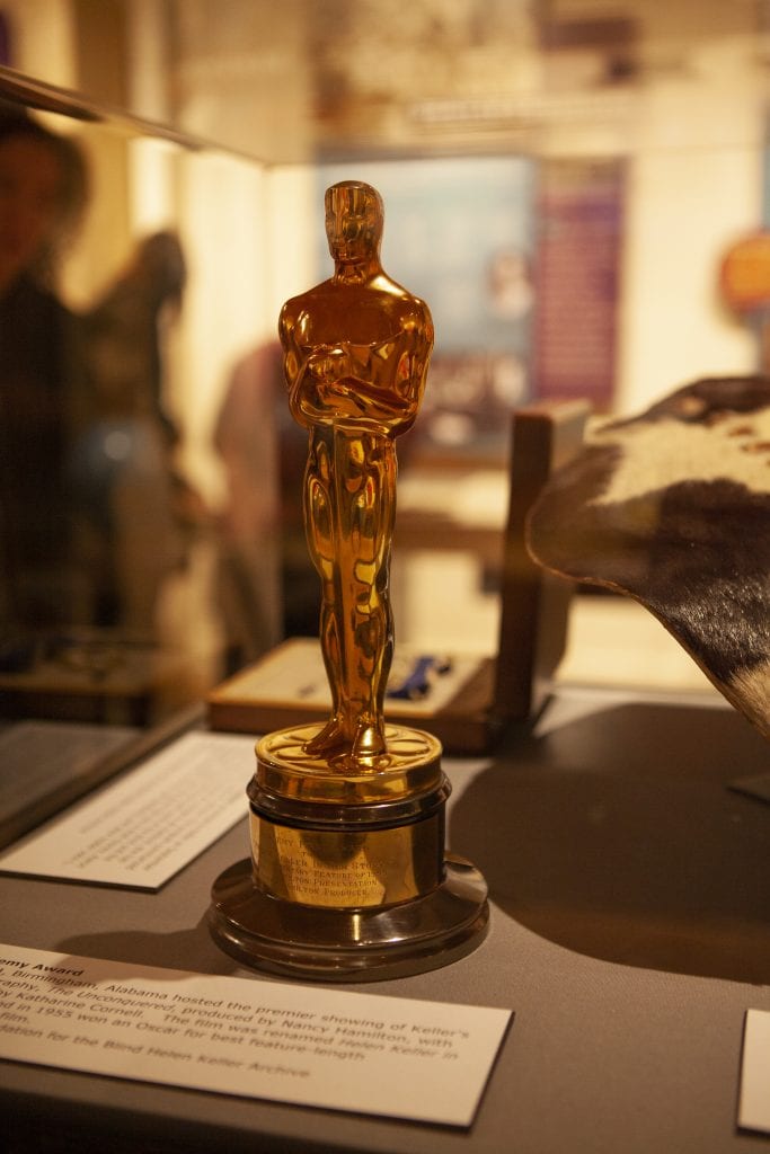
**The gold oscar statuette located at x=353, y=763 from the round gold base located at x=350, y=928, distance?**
7.3 centimetres

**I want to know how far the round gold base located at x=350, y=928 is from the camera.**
81.9 centimetres

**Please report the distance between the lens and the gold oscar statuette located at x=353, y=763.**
82.9 centimetres

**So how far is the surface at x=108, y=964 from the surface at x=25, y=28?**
55.8 centimetres

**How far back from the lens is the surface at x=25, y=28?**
106.9 centimetres

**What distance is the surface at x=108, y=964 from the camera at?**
82.1 centimetres

